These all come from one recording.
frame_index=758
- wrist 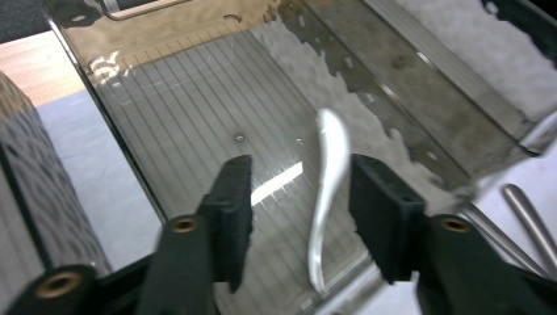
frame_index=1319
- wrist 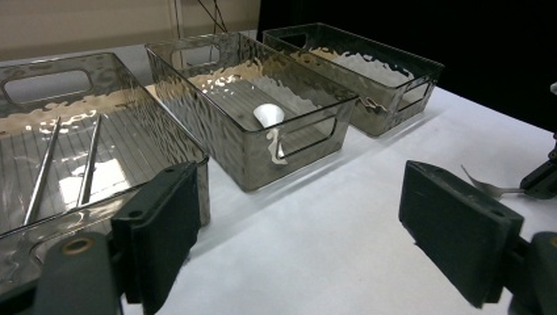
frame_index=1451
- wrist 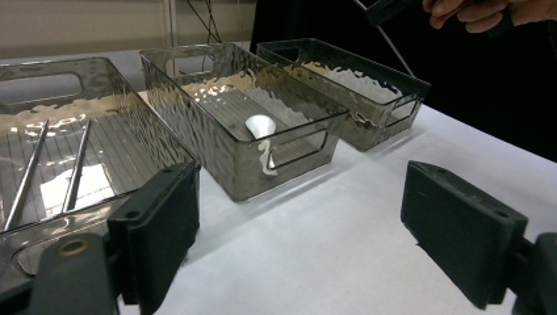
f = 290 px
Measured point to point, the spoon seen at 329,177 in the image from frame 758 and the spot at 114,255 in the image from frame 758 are 160 mm apart.
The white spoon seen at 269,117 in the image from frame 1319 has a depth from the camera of 378 mm.
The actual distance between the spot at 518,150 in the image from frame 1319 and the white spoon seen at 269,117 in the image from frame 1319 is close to 360 mm.
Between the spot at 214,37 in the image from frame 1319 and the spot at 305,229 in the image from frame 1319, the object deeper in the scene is the spot at 214,37 in the image from frame 1319.
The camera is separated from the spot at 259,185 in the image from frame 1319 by 295 mm.
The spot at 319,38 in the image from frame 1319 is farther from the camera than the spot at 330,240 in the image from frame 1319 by 328 mm.
